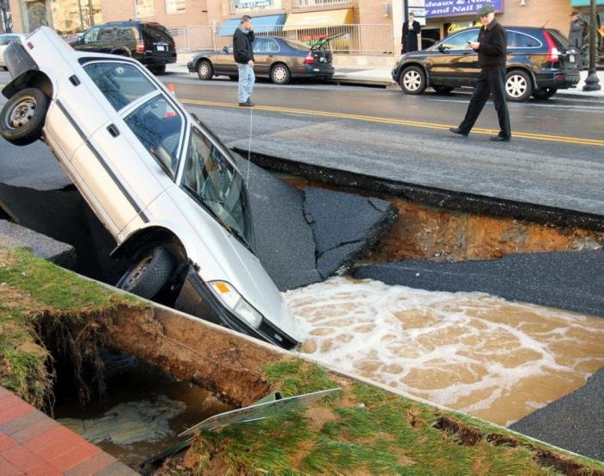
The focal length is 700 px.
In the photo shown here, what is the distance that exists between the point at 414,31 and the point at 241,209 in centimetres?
2012

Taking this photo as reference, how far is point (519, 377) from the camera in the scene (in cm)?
575

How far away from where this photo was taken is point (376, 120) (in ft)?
45.6

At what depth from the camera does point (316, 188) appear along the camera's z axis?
9.25 metres

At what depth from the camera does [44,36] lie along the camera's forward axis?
6.72m

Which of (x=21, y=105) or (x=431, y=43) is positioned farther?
(x=431, y=43)

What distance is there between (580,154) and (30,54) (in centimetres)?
764

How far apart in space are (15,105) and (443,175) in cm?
516

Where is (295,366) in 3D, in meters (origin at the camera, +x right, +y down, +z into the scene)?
(-0.04, 0.71, 3.90)

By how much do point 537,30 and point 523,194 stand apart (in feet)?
36.2

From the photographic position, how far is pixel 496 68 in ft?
36.7

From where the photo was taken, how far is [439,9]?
2730cm

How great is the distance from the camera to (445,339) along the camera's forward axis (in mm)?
6523

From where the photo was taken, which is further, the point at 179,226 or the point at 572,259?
the point at 572,259

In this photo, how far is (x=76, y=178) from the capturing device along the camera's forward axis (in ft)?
19.5

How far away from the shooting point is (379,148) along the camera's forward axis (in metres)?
10.8

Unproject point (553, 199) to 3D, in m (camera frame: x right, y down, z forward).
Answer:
(2.85, -0.44, 7.95)

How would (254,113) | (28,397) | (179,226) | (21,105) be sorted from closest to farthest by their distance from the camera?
(28,397)
(179,226)
(21,105)
(254,113)

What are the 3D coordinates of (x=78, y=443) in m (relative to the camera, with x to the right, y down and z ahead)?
(-0.98, 0.90, 3.07)

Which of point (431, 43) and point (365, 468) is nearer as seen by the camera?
point (365, 468)

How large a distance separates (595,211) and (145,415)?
528cm

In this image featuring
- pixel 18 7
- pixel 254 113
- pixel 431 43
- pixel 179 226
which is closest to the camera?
pixel 179 226

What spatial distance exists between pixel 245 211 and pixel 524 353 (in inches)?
109
